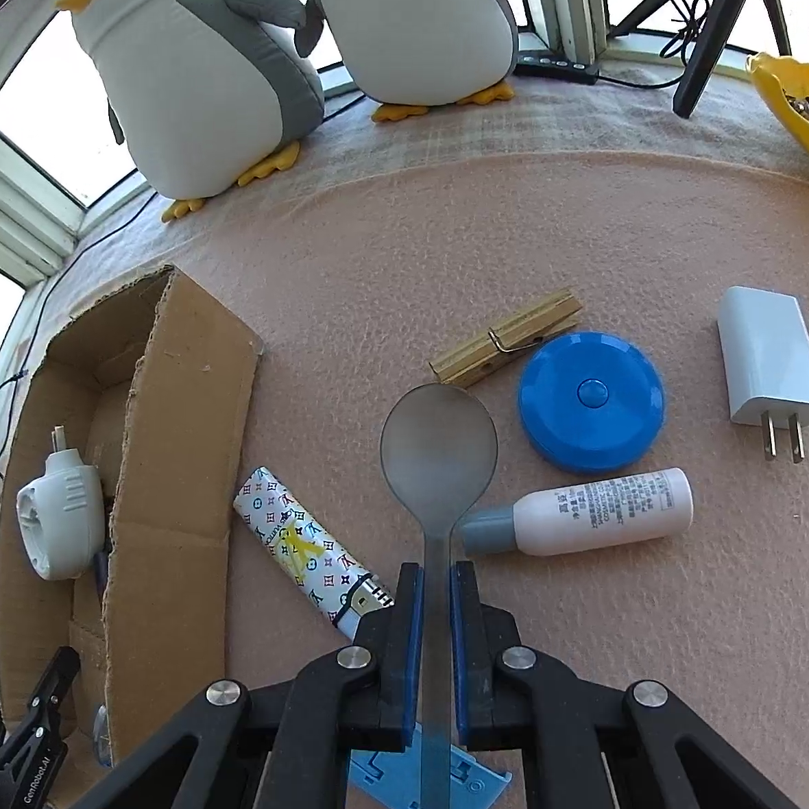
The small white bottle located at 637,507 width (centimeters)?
1.9 cm.

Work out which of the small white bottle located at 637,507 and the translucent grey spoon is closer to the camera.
The small white bottle.

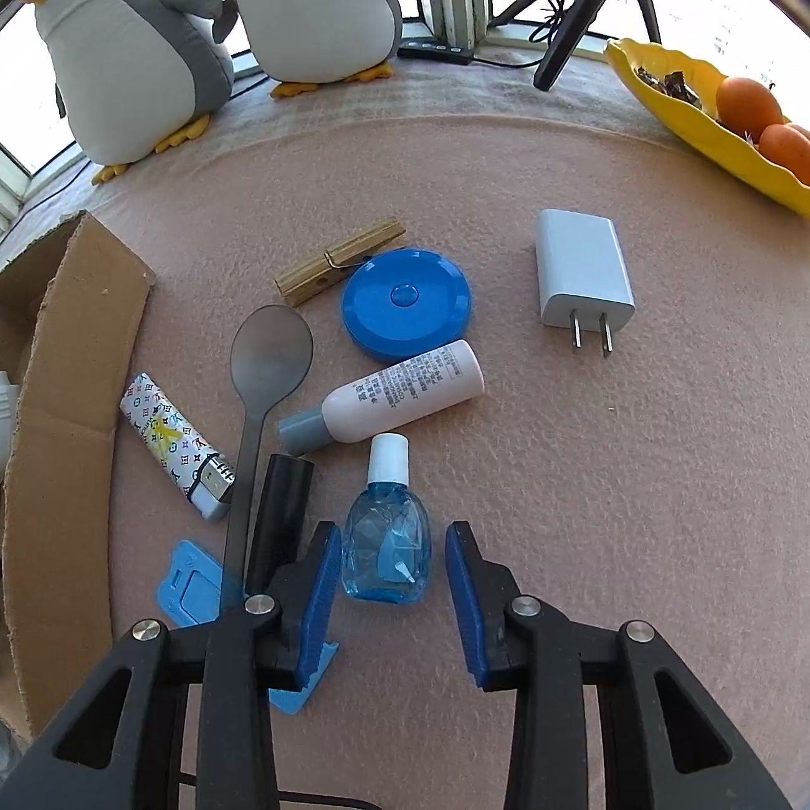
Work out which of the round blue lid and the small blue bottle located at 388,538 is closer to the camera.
The small blue bottle.

